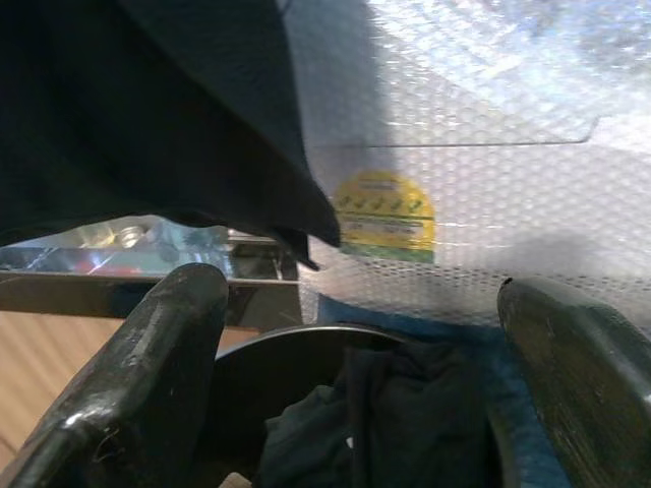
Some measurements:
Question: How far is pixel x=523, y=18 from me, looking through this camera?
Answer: 8.5 in

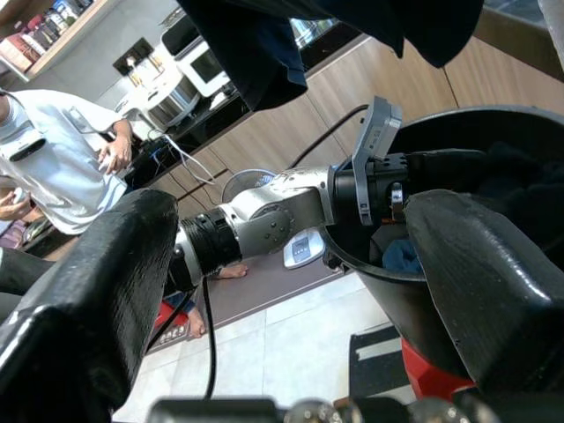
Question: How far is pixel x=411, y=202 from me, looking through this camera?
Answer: 3.8 in

